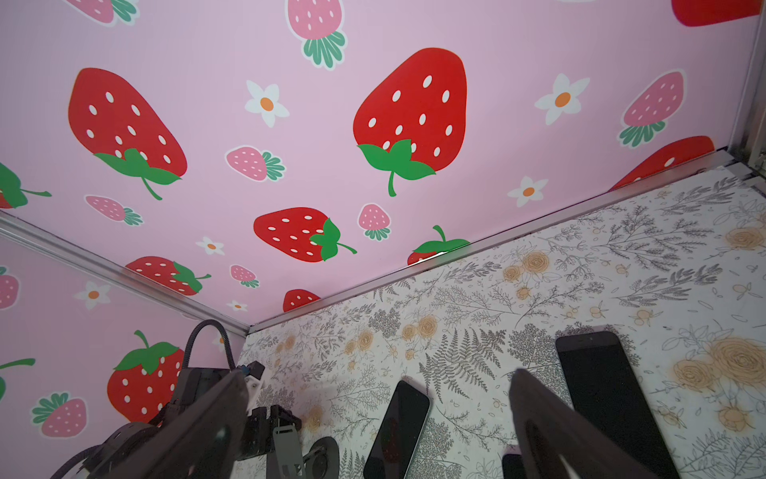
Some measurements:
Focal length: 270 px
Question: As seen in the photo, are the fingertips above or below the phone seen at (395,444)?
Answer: above

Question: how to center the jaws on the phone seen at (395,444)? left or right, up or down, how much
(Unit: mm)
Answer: right 25 mm, then down 380 mm

